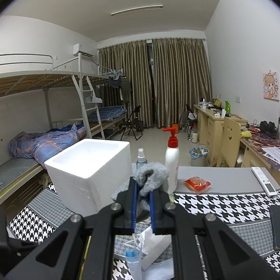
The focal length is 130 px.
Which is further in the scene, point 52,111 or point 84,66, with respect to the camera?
point 84,66

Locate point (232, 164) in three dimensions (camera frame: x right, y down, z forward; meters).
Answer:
(0.805, 0.204, 0.934)

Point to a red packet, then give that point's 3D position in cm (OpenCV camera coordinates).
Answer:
[197, 184], at (18.0, 13.8, 37.0)

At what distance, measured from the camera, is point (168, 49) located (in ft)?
10.144

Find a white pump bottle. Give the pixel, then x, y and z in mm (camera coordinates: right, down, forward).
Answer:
[172,163], at (85, 64, 341)

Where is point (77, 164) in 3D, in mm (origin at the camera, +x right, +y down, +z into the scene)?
(-196, 74, 373)

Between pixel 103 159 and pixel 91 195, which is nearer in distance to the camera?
pixel 91 195

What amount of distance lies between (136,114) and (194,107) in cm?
149.7

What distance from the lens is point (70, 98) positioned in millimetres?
2799

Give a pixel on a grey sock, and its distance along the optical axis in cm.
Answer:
[153, 174], 10.5 cm

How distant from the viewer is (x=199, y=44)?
9.184 ft

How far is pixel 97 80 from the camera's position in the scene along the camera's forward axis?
2.760m

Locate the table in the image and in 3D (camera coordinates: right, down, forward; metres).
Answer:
(224, 179), at (0.313, 0.142, 0.402)

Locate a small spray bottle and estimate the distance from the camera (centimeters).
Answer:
(141, 158), 40.4 centimeters

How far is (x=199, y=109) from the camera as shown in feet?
8.140

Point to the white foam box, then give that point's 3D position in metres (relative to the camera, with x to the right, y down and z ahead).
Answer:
[90, 170], at (-0.094, 0.057, 0.234)

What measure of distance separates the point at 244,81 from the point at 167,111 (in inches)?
96.47

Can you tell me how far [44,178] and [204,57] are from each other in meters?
4.482

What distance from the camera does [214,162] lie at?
5.620 ft

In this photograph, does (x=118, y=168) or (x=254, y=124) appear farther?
(x=254, y=124)

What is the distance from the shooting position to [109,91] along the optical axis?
12.859ft

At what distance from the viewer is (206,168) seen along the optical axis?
48.5 centimetres

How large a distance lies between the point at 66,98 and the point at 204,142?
10.675 ft
